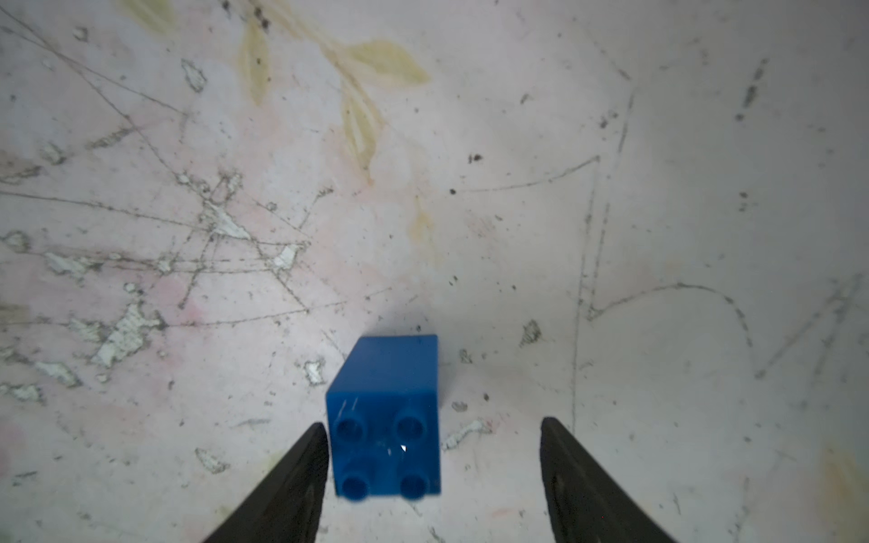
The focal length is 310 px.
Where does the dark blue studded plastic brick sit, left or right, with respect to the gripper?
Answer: left
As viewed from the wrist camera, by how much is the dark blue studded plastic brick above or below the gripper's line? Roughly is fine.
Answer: 21 mm up
